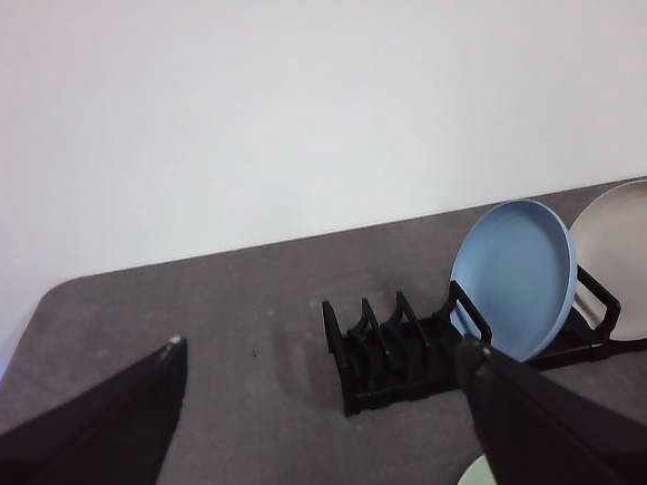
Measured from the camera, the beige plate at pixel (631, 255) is 623 mm away.
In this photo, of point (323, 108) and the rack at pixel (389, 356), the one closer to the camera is the rack at pixel (389, 356).
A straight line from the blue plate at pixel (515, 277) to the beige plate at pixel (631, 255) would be 154 mm long.
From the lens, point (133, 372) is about 107 mm away.
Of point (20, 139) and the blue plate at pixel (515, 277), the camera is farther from point (20, 139).
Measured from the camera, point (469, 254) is 663 mm away.
